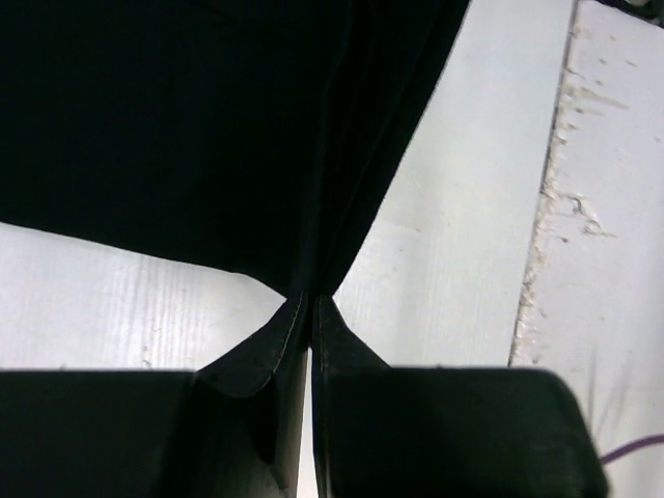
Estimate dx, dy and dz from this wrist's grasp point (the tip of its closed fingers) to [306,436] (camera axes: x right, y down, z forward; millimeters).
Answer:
(3, 7, -96)

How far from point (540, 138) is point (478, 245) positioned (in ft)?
0.343

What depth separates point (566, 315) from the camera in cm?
36.4

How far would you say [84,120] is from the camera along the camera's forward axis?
24.2 cm

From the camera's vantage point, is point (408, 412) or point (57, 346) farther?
point (57, 346)

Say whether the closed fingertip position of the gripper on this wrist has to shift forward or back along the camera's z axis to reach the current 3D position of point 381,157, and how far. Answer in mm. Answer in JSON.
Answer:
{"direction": "forward", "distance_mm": 39}

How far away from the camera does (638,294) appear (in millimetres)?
382

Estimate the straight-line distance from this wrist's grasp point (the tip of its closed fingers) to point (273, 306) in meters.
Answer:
0.152

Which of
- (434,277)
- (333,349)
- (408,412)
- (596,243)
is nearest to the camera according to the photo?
(408,412)

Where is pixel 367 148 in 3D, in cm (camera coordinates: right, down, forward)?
(1.8, -4.8, 18.4)

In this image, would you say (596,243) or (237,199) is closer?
(237,199)

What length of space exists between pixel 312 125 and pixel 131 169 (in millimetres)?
119

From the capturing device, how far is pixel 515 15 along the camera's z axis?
31.8 cm

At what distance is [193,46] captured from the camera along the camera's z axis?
0.252 meters

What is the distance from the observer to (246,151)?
266 mm

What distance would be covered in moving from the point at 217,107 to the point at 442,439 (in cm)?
26.5

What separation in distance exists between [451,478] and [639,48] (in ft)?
1.491

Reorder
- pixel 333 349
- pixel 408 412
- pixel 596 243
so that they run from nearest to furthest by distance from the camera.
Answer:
pixel 408 412 → pixel 333 349 → pixel 596 243

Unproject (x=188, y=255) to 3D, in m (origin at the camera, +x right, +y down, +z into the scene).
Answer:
(-0.093, 0.000, 0.269)

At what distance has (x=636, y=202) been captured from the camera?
14.51 inches

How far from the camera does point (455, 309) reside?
33.5 cm

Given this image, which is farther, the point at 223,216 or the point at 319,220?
the point at 223,216

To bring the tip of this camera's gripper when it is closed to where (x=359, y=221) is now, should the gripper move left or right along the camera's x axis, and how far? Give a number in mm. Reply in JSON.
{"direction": "right", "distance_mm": 20}

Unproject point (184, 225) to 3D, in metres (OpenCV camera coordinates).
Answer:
(-0.093, -0.019, 0.263)

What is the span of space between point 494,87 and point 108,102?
28.0cm

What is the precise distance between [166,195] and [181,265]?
49mm

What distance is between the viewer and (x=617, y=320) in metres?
0.380
